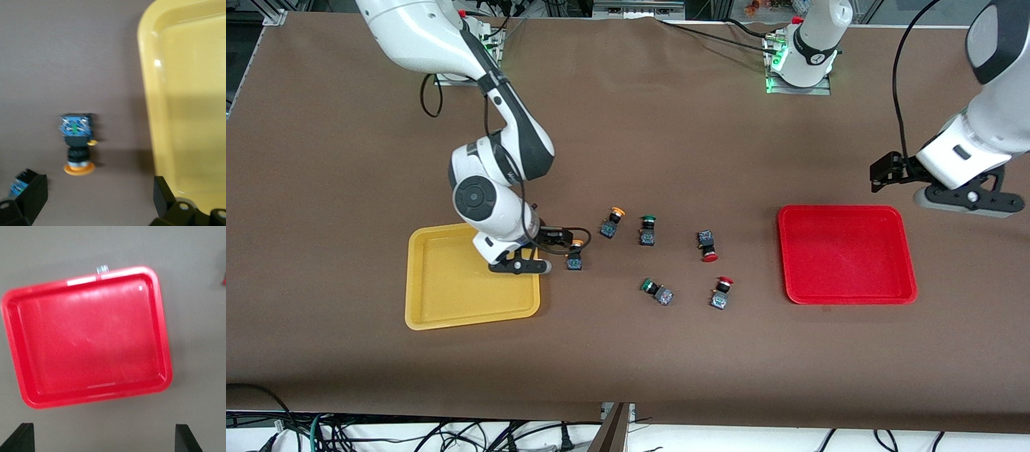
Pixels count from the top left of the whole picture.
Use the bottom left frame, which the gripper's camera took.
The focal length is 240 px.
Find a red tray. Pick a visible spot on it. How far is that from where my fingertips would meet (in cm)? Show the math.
Where the fingertips would meet: at (105, 429), depth ≈ 16.4 cm
Red tray: at (88, 336), depth ≈ 52.4 cm
Forward = object depth − fingertip depth = 52.4 − 16.4 = 36.0 cm
Right of the fingertips ≈ -5.9 cm
Down from the fingertips ≈ -6.7 cm
Distance = √(forward² + right² + down²) = √(36.0² + (-5.9)² + (-6.7)²) = 37.1 cm
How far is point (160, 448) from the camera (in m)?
0.556
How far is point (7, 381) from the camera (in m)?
0.550
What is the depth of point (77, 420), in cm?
55.6
